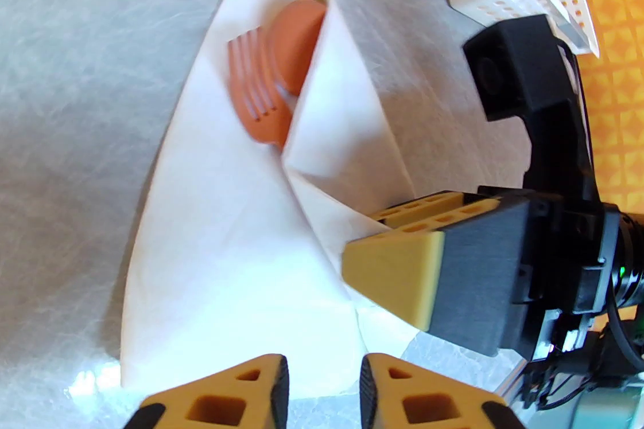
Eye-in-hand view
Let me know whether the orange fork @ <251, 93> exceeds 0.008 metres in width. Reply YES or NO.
YES
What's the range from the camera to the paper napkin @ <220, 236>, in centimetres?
Looking through the camera, the paper napkin @ <220, 236> is about 14.6 centimetres away.
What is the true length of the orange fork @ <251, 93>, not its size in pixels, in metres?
End to end, the orange fork @ <251, 93> spans about 0.049 metres.
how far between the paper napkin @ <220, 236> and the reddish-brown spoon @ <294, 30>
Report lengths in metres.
The reddish-brown spoon @ <294, 30> lies at a distance from the paper napkin @ <220, 236> of about 0.091 metres.
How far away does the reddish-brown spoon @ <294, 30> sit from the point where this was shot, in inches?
From the lens, the reddish-brown spoon @ <294, 30> is about 6.2 inches away.
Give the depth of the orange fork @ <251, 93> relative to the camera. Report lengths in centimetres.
From where the picture was taken, the orange fork @ <251, 93> is about 15.3 centimetres away.
